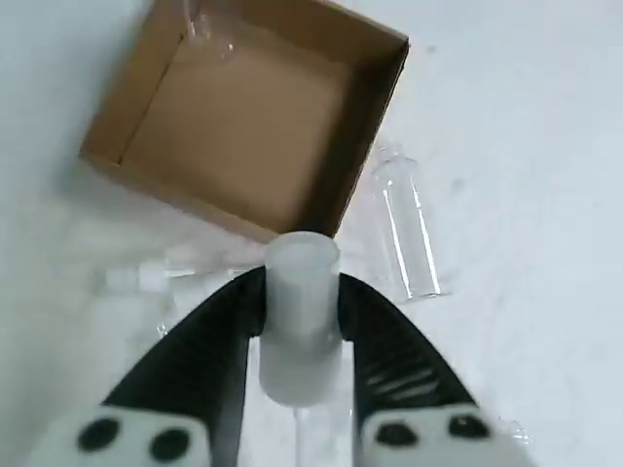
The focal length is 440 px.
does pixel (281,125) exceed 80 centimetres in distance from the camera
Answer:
No
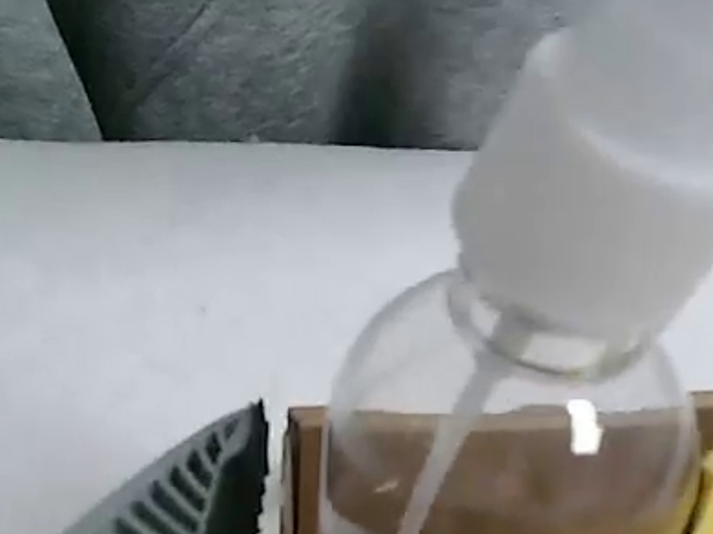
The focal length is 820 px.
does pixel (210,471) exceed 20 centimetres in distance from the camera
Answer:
No
